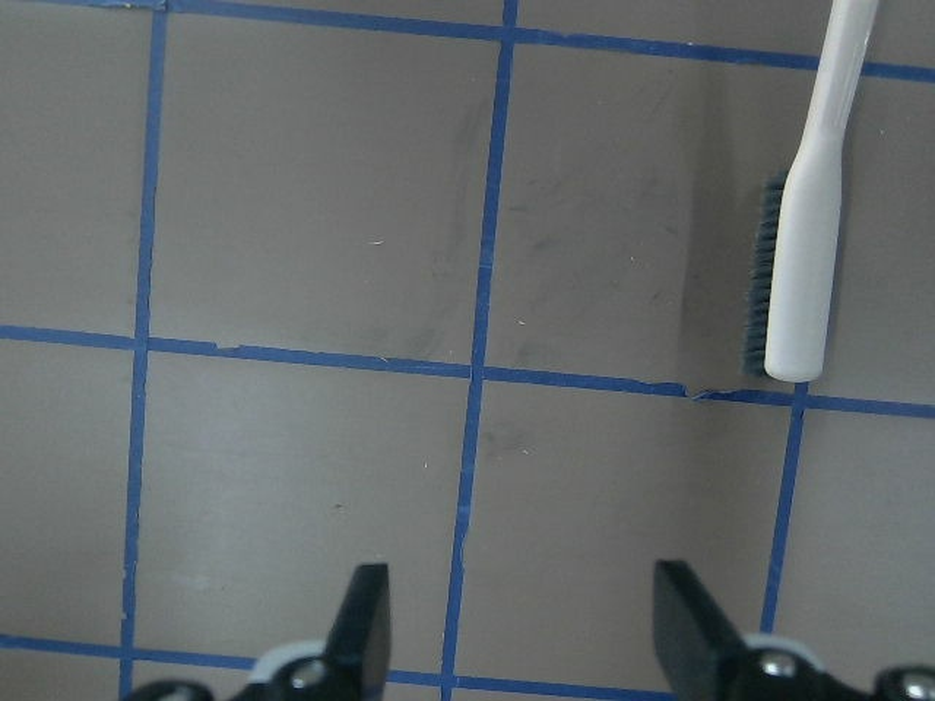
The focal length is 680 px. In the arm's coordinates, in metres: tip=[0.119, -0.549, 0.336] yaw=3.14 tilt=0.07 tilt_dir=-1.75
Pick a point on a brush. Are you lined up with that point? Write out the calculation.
Brush: at (796, 237)
Spot straight below the gripper: (485, 417)
Offset right in the picture ≈ 0.200 m
Offset up in the picture ≈ 0.118 m
Picture right, in the arm's axes = (cos(yaw), sin(yaw)) = (cos(3.14), sin(3.14)) = (-1.000, 0.002)
Picture up, in the arm's axes = (-sin(yaw), cos(yaw)) = (-0.002, -1.000)
Move = offset right · picture right + offset up · picture up = 0.200 · (-1.000, 0.002) + 0.118 · (-0.002, -1.000) = (-0.200, -0.118) m
Goal = tip + move = (0.119, -0.549) + (-0.200, -0.118) = (-0.081, -0.667) m
Distance to move = √((-0.200)² + (-0.118)²) = 0.232 m
Lined up (within 0.02 m)? 0.232 ≥ 0.02, so no
